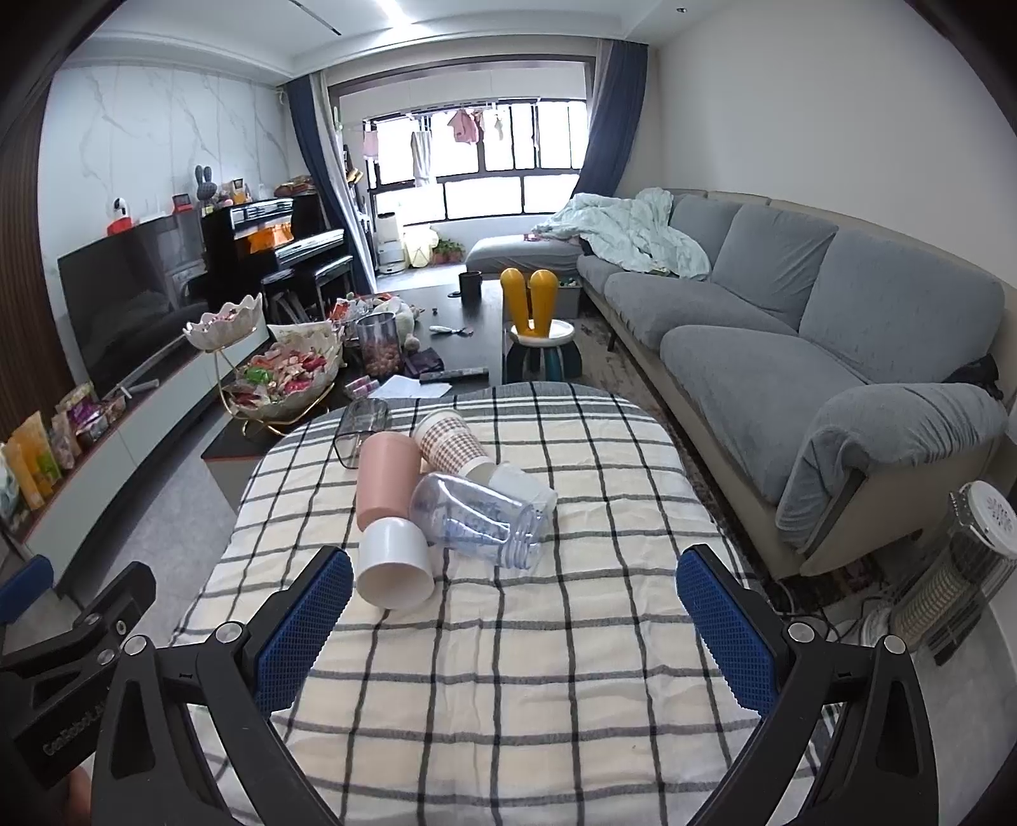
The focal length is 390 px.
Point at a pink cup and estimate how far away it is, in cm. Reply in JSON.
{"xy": [389, 457], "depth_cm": 40.6}
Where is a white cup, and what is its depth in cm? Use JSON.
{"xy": [393, 560], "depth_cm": 29.4}
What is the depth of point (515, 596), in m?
0.34
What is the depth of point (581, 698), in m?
0.25
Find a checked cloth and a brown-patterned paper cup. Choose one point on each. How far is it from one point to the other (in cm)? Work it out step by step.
Checked cloth: pixel (556, 692), depth ≈ 25.6 cm
Brown-patterned paper cup: pixel (446, 440), depth ≈ 43.5 cm
Offset across the image ≈ 22.3 cm
Depth offset = 43.5 − 25.6 = 17.9 cm
Straight-line distance = √(offset across the image² + depth offset²) = √(22.3² + 17.9²) = 28.6 cm
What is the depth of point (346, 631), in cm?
30.1
